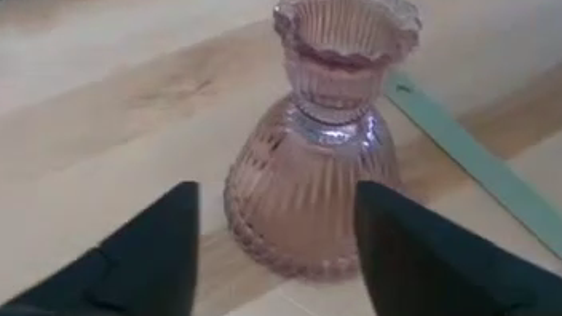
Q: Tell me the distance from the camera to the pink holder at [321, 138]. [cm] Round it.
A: Maybe 17cm.
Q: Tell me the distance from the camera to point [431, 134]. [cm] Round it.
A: Maybe 24cm.
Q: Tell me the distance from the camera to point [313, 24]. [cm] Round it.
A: Maybe 15cm.
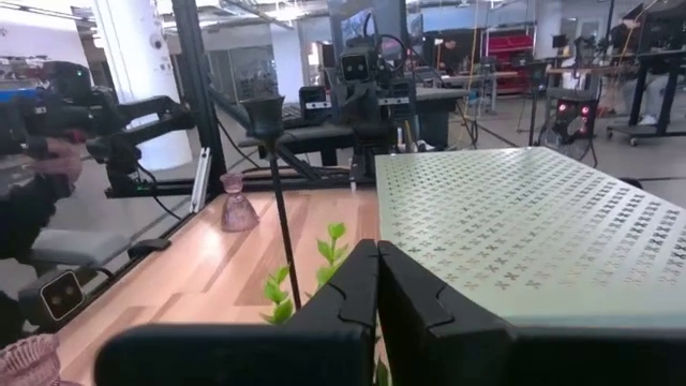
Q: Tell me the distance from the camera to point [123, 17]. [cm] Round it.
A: Maybe 370cm.
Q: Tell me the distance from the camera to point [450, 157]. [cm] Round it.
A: Maybe 42cm.
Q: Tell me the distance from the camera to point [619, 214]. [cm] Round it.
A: Maybe 24cm.
